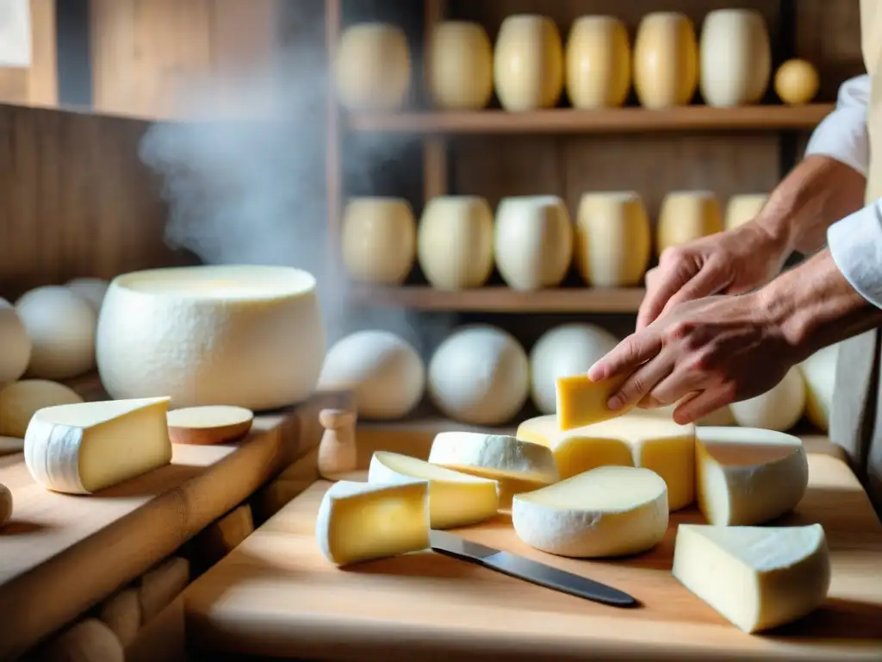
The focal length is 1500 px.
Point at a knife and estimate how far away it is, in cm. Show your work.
Position in the image: (528, 569)
Opposite edges: (430, 538), (637, 604)
Span in pixels = √((637 − 430)² + (604 − 538)²) = 217 px
Real span ≈ 19.4 cm
Distance = focal length × real span / span in pixels = 1500 × 19.4 / 217 = 134.1 cm
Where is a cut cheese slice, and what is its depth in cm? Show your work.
Position in the image: (754, 571)
Opposite edges: (674, 559), (829, 581)
Span in pixels = √((829 − 674)² + (581 − 559)²) = 157 px
Real span ≈ 13.0 cm
Distance = focal length × real span / span in pixels = 1500 × 13.0 / 157 = 124.2 cm
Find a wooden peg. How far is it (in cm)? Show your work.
Position in the image: (337, 444)
Opposite edges: (336, 479), (338, 409)
Span in pixels = √((338 − 336)² + (479 − 409)²) = 70 px
Real span ≈ 7.5 cm
Distance = focal length × real span / span in pixels = 1500 × 7.5 / 70 = 160.7 cm
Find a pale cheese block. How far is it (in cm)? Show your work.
Position in the image: (213, 335)
Opposite edges: (98, 335), (324, 335)
Span in pixels = 324 − 98 = 226 px
Real span ≈ 24.2 cm
Distance = focal length × real span / span in pixels = 1500 × 24.2 / 226 = 160.6 cm
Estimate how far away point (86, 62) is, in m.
2.15
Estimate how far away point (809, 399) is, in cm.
185.8
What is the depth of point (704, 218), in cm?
189.8
